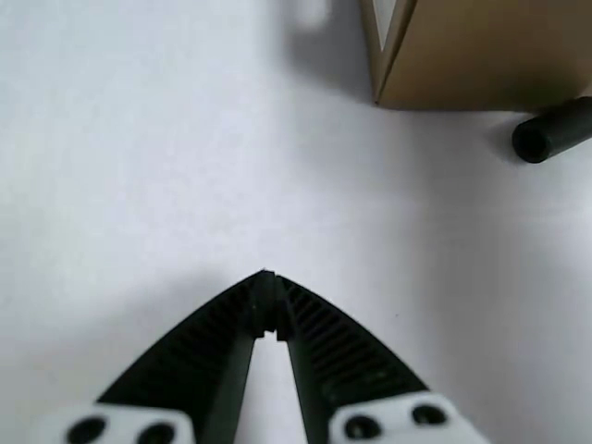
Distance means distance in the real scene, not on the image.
Kindly provide the distance between pixel (x=335, y=14) and pixel (x=436, y=411). Roughly is fine. Reply in plain English. -> Best guess: 191 mm.
Tell me the distance from the viewpoint to pixel (x=228, y=302). Roughly is fine. Reply in plain English. -> 115 mm, roughly.
I'd like the distance from the camera to pixel (x=419, y=14). Roughly is fine. Reply in plain English. -> I'd say 138 mm.
I need to know which is nearer the camera, pixel (x=335, y=14) or pixel (x=504, y=46). Reply in plain English. -> Pixel (x=504, y=46).
